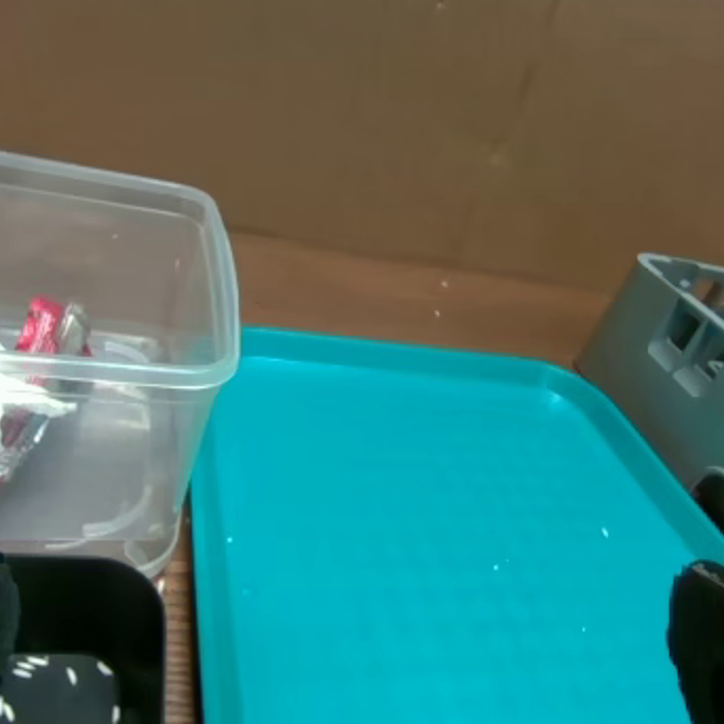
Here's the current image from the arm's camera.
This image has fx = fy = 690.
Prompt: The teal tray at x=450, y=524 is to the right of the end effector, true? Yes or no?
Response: yes

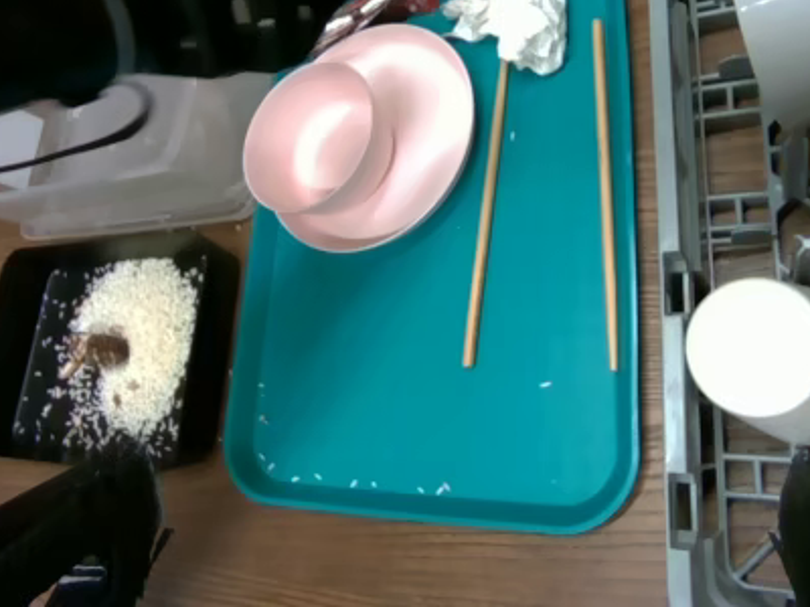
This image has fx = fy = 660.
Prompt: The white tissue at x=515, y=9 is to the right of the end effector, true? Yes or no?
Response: yes

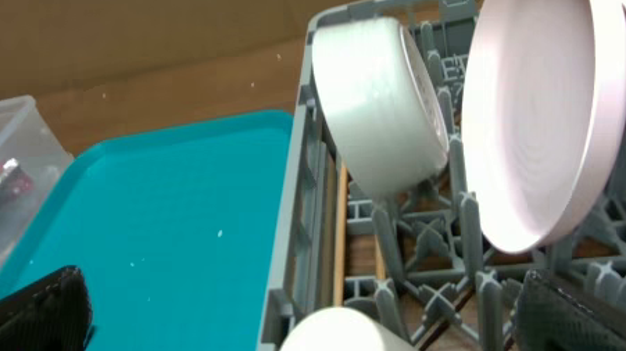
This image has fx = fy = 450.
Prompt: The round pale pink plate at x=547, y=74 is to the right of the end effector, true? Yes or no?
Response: yes

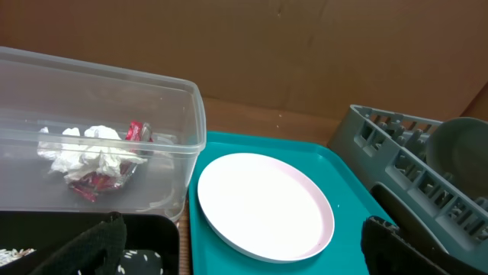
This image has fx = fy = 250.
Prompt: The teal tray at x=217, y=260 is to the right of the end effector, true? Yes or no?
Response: no

